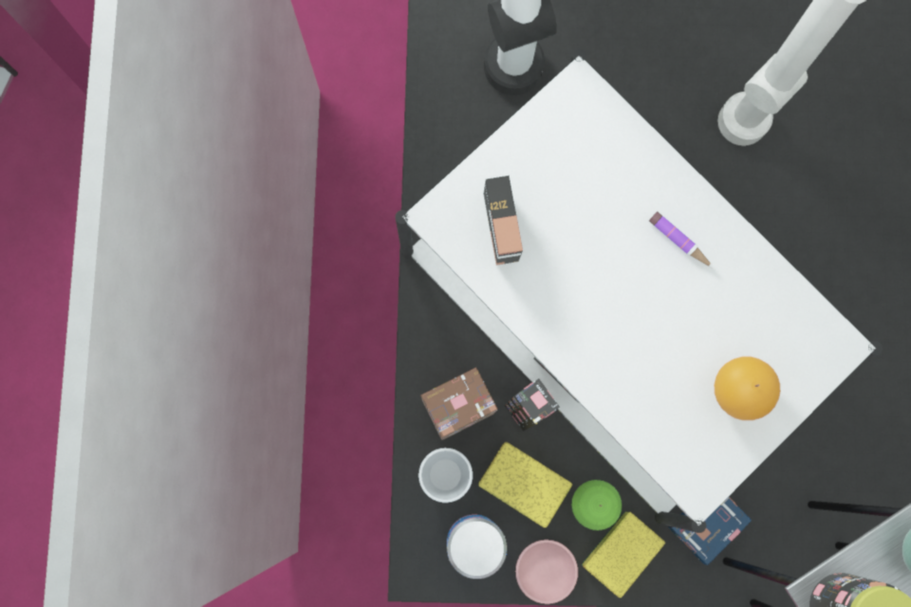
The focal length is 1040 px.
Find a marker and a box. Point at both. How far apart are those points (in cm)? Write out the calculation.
Marker: pixel (678, 238), depth ~ 124.0 cm
Box: pixel (502, 220), depth ~ 118.9 cm
Gap in the image plane ~ 21.3 cm
Depth gap = 124.0 - 118.9 = 5.1 cm
Straight-line distance = sqrt(gap in the image plane**2 + depth gap**2) = sqrt(21.3**2 + 5.1**2) = 21.9 cm
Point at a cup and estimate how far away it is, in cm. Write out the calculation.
Location: (445, 475)
Edges: (419, 475), (472, 475)
Apparent span = 472 - 419 = 53 px
Actual span ~ 6.9 cm
Depth = focal length * actual span / apparent span = 1040 * 6.9 / 53 = 135.4 cm
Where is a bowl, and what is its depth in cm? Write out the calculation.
Location: (547, 572)
Edges: (516, 571), (577, 571)
Apparent span = 577 - 516 = 61 px
Actual span ~ 8.1 cm
Depth = focal length * actual span / apparent span = 1040 * 8.1 / 61 = 138.1 cm
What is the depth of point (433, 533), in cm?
140.3
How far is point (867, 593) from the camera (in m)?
0.987
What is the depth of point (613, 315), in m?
1.241
